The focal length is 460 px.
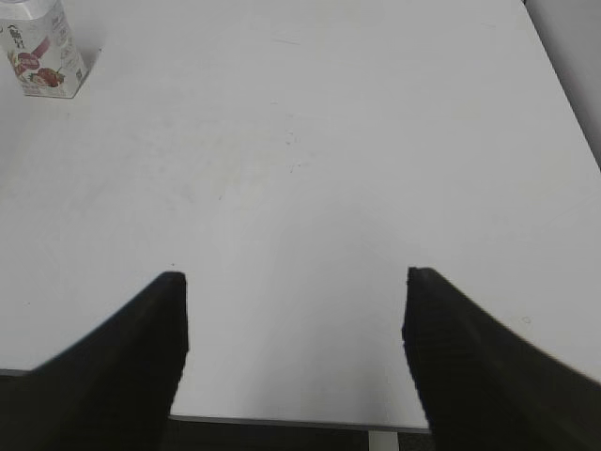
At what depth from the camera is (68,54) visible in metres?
0.469

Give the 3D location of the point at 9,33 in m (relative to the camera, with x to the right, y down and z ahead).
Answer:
(-0.268, -0.161, 0.425)

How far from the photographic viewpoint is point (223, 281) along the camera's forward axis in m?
0.379

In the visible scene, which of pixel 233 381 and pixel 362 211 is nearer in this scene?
pixel 233 381

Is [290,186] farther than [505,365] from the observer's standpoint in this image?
Yes

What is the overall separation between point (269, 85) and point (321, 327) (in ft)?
0.954

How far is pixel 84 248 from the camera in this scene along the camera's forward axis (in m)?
0.391

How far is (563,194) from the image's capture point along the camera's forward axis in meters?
0.452

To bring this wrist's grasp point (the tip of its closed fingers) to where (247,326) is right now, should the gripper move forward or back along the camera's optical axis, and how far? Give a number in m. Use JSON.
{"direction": "forward", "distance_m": 0.237}

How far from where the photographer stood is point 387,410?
328mm

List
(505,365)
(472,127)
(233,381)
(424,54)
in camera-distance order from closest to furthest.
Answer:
1. (505,365)
2. (233,381)
3. (472,127)
4. (424,54)

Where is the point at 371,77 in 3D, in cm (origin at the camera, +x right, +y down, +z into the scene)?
(8.1, -15.4, 54.3)

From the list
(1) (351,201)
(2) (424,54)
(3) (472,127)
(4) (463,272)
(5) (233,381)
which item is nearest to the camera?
(5) (233,381)

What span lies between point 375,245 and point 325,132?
14.3cm

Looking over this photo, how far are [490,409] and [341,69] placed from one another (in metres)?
0.513

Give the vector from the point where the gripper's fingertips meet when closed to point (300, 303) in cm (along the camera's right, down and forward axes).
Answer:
(0.0, 5.2, 25.0)

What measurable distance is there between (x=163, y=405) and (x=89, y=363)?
3.1 cm

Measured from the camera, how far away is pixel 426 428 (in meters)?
0.324

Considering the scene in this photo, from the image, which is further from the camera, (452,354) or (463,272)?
(463,272)

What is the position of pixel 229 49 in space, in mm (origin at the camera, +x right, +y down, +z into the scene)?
(-88, -192, 560)

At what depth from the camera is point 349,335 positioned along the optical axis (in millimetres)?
358

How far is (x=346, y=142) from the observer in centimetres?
47.9

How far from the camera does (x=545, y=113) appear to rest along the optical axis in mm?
520

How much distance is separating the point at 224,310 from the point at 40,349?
0.134 meters

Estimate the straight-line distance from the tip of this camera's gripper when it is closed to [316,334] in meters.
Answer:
0.247

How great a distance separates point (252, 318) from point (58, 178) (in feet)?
0.760

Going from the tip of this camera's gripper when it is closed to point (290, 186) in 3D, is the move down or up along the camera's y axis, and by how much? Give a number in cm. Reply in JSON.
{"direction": "up", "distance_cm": 4.6}
